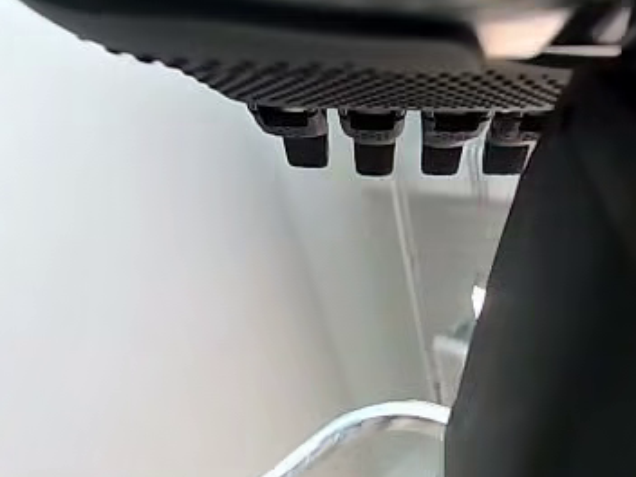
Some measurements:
Could you estimate how far the spot at pixel (x=210, y=80) is from the camera in millimetres? Roughly is fine.
It's 71 millimeters away.

If I'm looking through this camera, how far away is the spot at pixel (x=252, y=51) in millimetres? Roughly is fine.
The depth is 58 millimeters.

Can you tell how far the spot at pixel (x=532, y=302) is from the camera in millimetres? Roughly is fine.
The spot at pixel (x=532, y=302) sits about 56 millimeters away.

How far is the spot at pixel (x=494, y=382) from me, looking through this camera in millimetres? Roughly is fine.
Maybe 60 millimeters.

